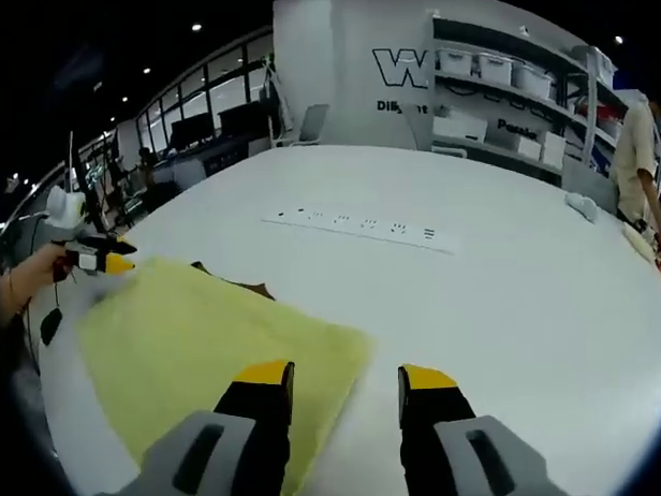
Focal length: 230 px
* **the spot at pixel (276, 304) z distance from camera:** 20.1cm
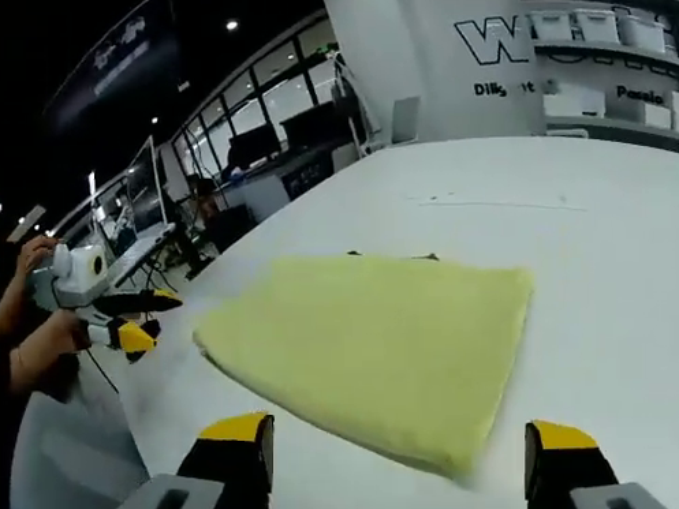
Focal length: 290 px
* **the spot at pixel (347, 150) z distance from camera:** 254.5cm
